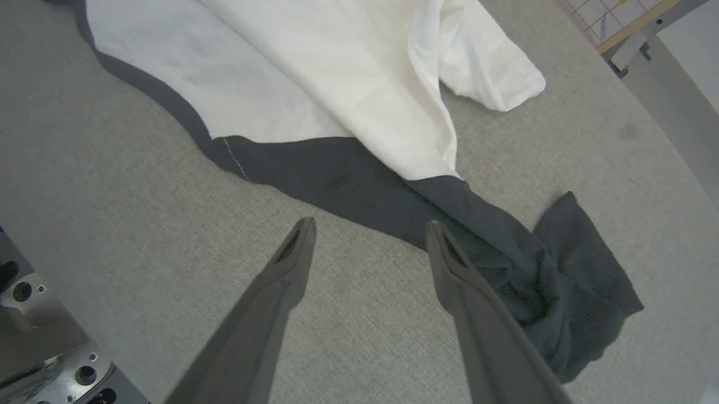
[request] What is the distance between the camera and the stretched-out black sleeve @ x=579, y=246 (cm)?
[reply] ~22.7 cm.
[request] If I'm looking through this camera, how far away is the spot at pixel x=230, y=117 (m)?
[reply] ~0.189 m.
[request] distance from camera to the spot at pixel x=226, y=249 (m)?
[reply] ~0.184 m.
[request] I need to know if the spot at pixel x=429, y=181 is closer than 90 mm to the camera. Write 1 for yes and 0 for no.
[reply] 0
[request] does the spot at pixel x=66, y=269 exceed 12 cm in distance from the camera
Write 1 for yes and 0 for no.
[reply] 1
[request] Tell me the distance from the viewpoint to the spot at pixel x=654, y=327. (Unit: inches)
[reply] ~9.0 in.
